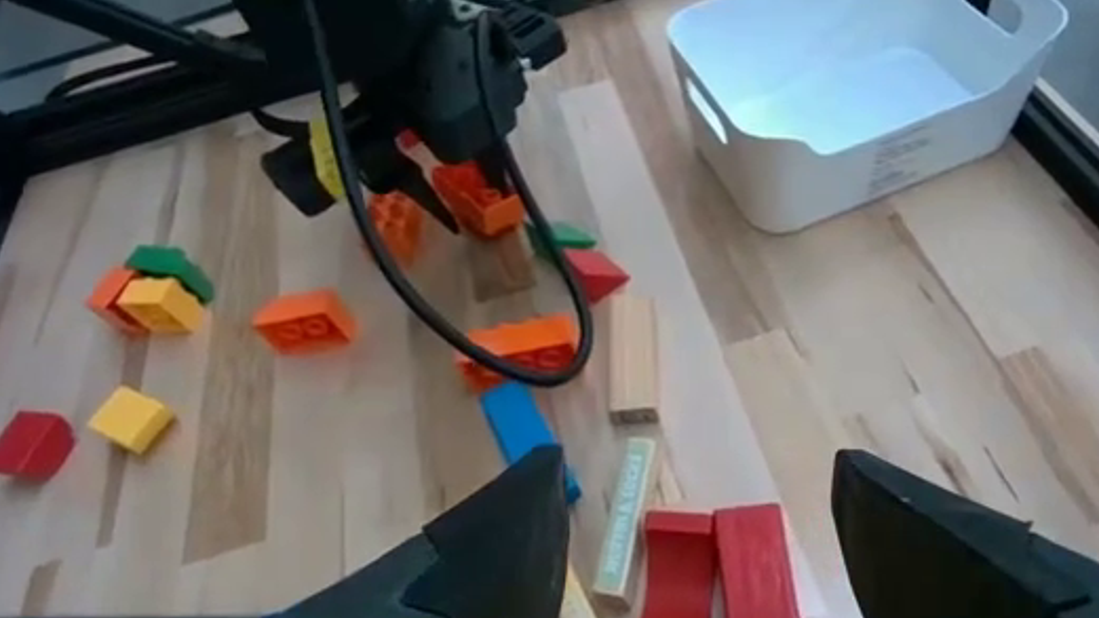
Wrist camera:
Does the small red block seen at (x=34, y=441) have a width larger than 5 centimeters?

no

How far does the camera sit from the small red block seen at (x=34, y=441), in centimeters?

39.7

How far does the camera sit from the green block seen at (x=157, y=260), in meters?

0.449

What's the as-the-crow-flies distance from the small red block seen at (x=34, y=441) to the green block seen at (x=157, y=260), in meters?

0.130

